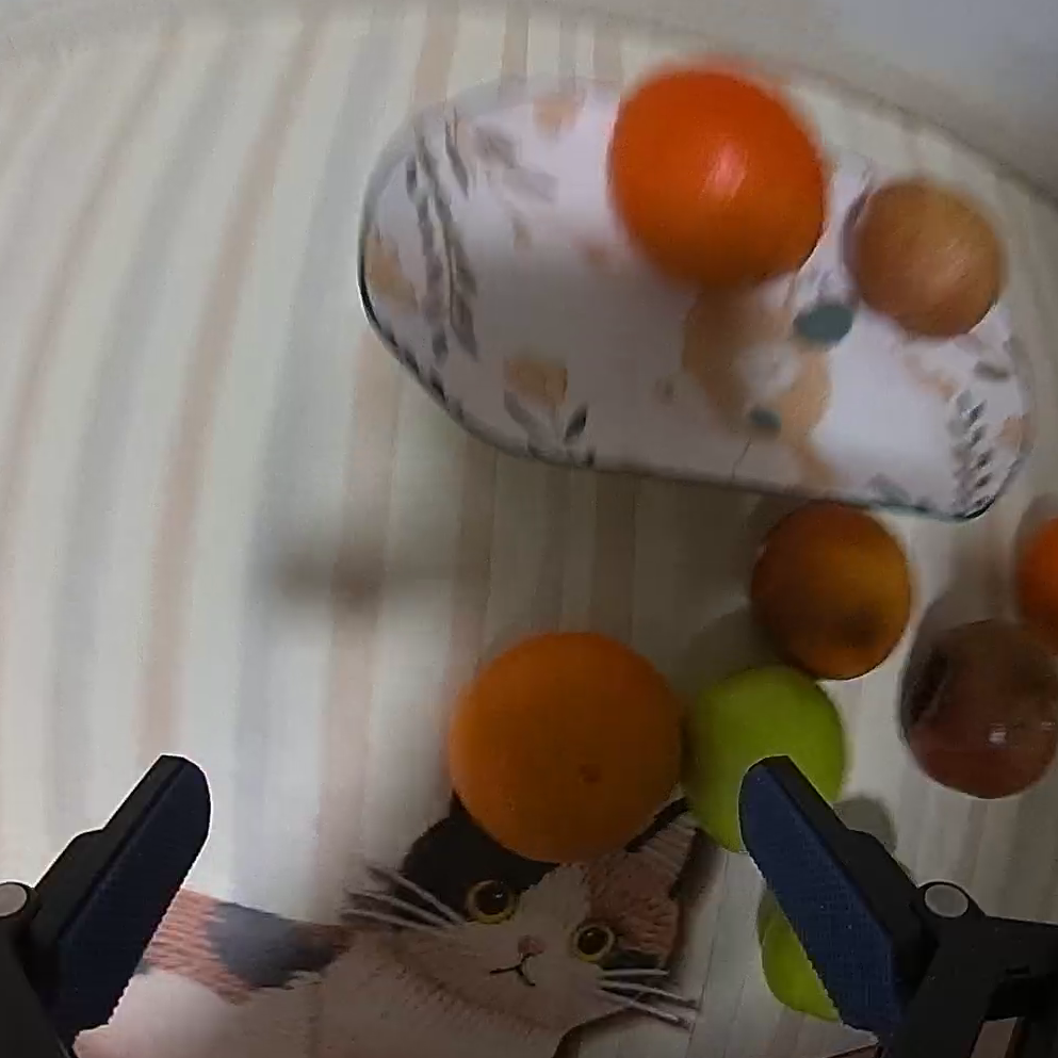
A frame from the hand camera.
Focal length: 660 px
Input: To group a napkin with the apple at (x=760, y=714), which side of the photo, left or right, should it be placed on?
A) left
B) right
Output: B) right
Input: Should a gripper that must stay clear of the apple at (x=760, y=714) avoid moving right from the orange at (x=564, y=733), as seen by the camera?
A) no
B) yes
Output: B) yes
